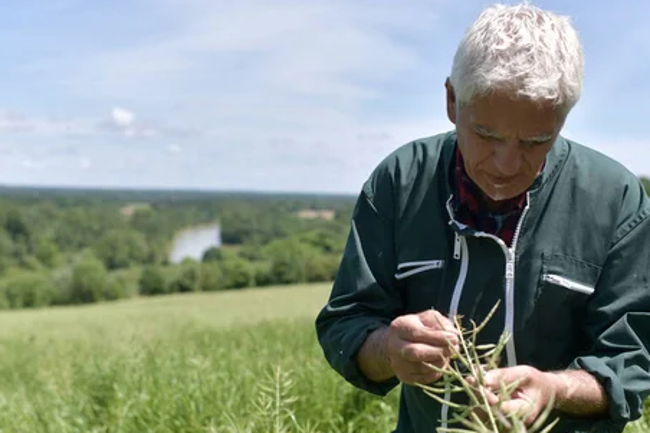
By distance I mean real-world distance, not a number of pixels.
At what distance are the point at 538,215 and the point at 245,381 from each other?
2.73m

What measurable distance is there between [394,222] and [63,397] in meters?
3.68

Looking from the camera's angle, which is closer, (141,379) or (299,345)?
(141,379)

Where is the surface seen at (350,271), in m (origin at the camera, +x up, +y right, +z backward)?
(-0.17, 0.08, -2.39)

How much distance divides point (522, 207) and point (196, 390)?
103 inches

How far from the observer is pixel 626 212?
221cm

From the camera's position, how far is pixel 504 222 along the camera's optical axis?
7.48 ft

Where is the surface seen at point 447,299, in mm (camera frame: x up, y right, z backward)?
(-246, 362, -2277)

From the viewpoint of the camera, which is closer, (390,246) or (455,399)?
(455,399)

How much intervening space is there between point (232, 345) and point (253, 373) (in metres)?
1.48

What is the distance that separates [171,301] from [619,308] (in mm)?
50325

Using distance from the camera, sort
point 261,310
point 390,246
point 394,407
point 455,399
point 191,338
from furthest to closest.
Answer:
point 261,310, point 191,338, point 394,407, point 390,246, point 455,399

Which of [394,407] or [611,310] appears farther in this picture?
[394,407]

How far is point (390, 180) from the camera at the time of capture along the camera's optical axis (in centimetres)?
244

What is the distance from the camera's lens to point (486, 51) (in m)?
1.94

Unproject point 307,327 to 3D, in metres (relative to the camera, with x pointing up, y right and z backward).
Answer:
(-1.19, -0.19, -8.32)

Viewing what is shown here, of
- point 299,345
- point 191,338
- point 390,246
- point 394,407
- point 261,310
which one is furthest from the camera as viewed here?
point 261,310

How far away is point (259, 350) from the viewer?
5844 mm

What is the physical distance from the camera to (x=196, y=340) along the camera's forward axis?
849cm

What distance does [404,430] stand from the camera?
253 centimetres

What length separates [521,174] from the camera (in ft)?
6.78

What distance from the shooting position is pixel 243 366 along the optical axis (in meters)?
4.96

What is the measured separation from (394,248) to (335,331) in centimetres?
32
